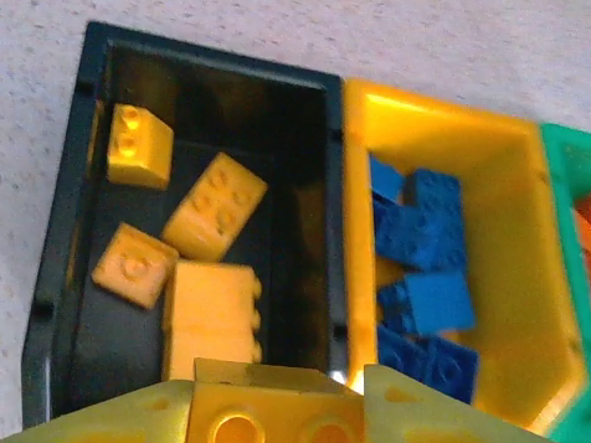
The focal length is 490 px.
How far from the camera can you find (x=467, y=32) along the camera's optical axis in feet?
1.325

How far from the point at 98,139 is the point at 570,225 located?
239 mm

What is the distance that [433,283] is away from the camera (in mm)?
270

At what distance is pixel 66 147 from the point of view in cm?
18.0

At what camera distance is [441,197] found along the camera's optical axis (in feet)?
1.010

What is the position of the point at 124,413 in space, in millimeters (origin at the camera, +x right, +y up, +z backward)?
(-26, -29, -71)

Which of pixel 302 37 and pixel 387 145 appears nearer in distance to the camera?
pixel 387 145

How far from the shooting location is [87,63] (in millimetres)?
193

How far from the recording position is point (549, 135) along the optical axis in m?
0.278

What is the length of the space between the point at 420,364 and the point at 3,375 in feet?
0.682

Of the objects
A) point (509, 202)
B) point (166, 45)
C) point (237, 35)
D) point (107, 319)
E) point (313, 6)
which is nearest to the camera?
point (166, 45)

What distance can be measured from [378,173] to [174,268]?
12.8cm

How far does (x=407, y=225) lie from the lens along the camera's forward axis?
0.278 m

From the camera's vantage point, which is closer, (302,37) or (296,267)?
(296,267)

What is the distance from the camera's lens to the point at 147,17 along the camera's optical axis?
30.1 cm

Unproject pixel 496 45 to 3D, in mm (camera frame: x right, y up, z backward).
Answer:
(166, 147, -411)

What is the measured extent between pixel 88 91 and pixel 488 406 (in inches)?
10.15

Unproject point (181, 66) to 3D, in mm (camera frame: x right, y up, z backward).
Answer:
(-51, 70, -215)

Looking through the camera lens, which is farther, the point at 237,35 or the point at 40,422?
the point at 237,35

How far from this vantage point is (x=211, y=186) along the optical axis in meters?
0.258

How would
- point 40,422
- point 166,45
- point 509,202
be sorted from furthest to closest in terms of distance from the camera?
point 509,202 → point 166,45 → point 40,422

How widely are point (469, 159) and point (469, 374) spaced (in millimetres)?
123

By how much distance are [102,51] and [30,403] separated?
0.460ft
